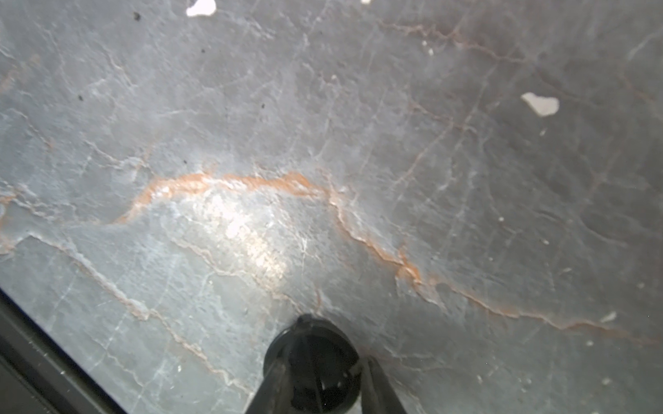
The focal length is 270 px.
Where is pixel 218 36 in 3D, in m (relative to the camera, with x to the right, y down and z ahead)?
(-0.040, -0.055, 0.096)

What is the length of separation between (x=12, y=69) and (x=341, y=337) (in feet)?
0.511

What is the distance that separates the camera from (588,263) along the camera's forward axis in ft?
0.309

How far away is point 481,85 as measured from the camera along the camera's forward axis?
92mm

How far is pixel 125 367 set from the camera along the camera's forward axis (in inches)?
4.28

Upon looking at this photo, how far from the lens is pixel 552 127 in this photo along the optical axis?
0.091 metres

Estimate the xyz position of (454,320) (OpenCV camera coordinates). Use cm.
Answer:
(4.4, 3.8, 9.8)

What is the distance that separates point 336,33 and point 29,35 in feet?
0.375

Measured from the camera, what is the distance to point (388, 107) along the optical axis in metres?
0.094

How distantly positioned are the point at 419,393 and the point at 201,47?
0.463 feet

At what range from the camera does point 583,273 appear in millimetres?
94

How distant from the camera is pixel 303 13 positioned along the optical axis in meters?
0.093

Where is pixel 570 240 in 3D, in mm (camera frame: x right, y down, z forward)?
(80, 11, 94)

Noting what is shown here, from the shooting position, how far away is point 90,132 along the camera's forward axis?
0.101m

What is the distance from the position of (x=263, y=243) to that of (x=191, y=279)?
0.032m

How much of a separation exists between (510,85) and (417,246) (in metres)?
0.057

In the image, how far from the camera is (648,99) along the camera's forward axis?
0.292 ft

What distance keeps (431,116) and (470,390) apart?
3.64 inches
